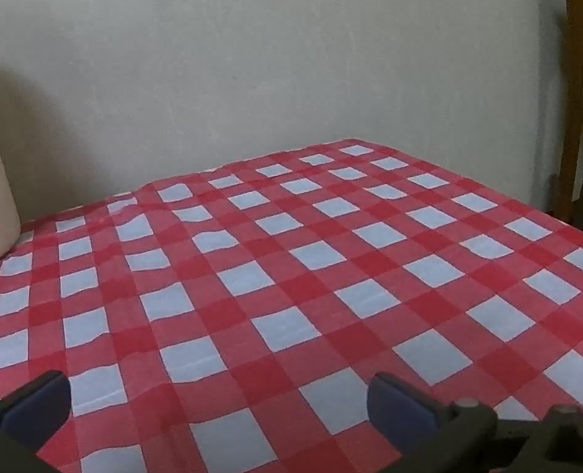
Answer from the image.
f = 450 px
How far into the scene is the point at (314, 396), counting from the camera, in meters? 0.208 m
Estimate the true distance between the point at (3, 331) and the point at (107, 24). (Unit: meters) 0.348 m
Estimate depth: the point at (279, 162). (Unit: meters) 0.521 m
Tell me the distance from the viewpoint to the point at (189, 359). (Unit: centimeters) 23.6 cm
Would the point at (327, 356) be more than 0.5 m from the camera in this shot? no
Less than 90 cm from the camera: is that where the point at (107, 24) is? yes
